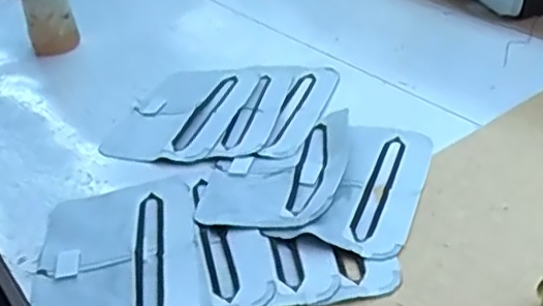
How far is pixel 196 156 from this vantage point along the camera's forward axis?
661 mm

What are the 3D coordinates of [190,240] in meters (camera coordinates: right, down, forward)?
(-0.067, 0.072, 0.545)

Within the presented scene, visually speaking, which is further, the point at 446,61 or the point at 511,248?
the point at 446,61

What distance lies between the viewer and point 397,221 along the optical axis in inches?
21.92

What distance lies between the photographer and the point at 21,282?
20.88 inches

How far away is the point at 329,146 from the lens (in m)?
0.65

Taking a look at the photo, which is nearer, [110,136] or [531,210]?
[531,210]

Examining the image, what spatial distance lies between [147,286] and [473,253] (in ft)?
0.85

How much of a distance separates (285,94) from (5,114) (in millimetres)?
325

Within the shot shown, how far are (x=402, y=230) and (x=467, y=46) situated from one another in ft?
1.15

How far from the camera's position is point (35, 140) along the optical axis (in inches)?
28.07

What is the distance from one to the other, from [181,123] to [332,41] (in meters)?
0.26

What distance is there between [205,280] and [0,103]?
1.393 feet

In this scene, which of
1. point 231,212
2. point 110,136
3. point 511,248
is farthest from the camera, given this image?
point 110,136

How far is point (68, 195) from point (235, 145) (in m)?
0.17

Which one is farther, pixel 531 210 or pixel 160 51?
pixel 160 51

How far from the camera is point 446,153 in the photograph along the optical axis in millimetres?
634

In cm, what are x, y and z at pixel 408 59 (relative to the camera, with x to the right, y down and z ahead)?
(16.6, -11.4, 80.0)

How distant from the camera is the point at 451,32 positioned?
0.84 m

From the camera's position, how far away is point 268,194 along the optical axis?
0.59m

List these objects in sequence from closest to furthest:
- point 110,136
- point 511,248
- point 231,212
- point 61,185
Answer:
point 511,248
point 231,212
point 61,185
point 110,136

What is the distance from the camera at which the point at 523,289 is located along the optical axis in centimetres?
48.6

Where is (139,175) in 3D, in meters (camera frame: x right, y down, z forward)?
(-0.129, 0.022, 0.644)
